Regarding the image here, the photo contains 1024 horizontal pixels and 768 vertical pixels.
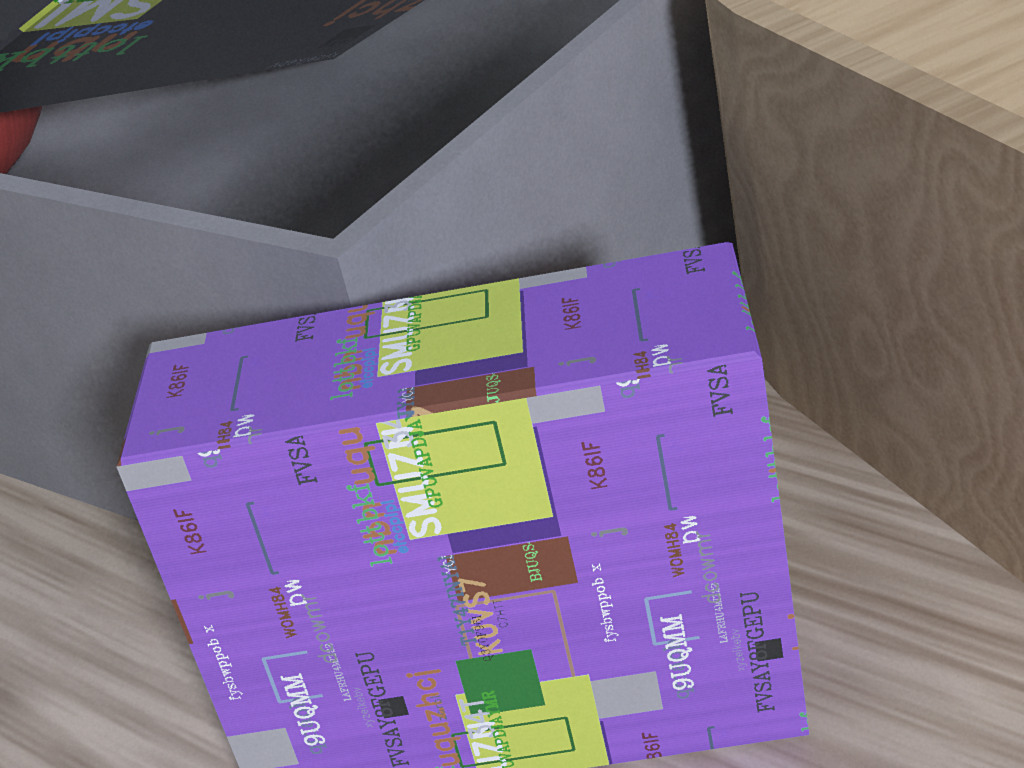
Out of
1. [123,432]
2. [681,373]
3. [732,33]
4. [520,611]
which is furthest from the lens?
[123,432]

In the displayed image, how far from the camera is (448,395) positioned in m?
0.223

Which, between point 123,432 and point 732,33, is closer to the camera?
point 732,33

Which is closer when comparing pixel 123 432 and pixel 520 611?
pixel 520 611

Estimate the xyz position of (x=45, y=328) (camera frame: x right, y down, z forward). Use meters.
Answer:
(-0.085, -0.010, 0.312)

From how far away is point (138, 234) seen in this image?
277 millimetres

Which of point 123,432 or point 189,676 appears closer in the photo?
point 189,676

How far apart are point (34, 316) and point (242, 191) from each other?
0.131m

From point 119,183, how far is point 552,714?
0.250m

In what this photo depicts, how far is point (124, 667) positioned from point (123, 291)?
0.219 feet

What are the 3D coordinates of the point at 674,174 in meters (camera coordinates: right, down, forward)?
(0.031, -0.040, 0.329)

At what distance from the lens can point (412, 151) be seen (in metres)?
0.436

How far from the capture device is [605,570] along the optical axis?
0.238m

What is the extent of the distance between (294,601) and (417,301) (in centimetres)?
4.6

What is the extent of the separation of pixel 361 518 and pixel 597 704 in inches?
1.93

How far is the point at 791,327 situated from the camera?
12.29 inches

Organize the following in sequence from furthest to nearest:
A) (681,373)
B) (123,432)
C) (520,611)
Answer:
(123,432) > (520,611) > (681,373)

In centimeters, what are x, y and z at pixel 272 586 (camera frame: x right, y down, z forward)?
(-3.3, 2.8, 23.8)

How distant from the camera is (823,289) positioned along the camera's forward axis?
0.969 ft

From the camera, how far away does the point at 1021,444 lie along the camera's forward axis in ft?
0.852

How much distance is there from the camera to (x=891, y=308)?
10.92 inches

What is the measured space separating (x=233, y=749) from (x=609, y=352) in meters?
0.087

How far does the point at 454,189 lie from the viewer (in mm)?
272
